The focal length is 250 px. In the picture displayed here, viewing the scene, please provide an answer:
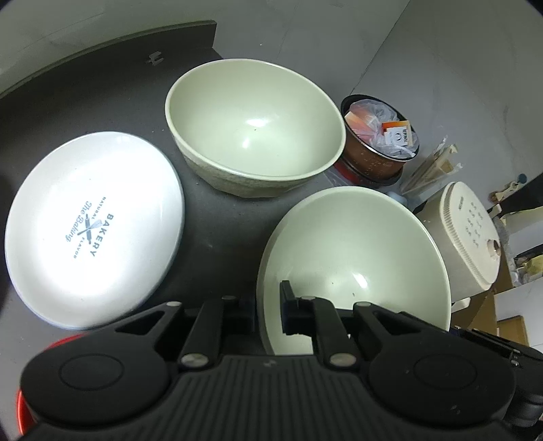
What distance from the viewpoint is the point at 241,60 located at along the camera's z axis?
0.21 metres

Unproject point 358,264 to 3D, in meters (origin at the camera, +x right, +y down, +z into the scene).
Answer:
(0.075, 0.033, 0.202)

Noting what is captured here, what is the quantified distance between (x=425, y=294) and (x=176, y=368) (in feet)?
0.60

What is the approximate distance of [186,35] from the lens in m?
0.28

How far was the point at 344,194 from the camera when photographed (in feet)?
0.57

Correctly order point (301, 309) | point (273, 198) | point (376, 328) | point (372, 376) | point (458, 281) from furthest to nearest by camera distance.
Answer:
1. point (458, 281)
2. point (273, 198)
3. point (301, 309)
4. point (376, 328)
5. point (372, 376)

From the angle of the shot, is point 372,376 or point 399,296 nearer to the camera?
point 372,376

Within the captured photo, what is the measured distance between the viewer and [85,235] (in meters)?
0.17

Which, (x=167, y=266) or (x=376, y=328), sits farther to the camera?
(x=167, y=266)

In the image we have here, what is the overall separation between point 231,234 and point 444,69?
2.299 ft

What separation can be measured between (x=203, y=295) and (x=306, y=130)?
0.577 ft

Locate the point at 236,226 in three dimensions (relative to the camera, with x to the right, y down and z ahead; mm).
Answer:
(-28, 1, 220)

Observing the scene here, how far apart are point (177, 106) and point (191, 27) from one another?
22.4 centimetres

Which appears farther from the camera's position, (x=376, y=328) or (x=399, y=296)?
(x=399, y=296)

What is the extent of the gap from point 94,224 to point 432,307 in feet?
0.93

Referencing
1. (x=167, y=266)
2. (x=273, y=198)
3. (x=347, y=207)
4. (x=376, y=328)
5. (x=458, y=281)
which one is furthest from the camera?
(x=458, y=281)

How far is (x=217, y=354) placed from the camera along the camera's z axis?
0.06 metres

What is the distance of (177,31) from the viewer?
0.27 meters

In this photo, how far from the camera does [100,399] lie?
0.04 meters

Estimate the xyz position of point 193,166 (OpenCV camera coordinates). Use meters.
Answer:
(-0.057, -0.045, 0.181)

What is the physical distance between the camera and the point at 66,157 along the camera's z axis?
17.2 cm

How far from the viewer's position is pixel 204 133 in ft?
0.74

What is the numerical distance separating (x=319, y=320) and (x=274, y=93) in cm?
22.4
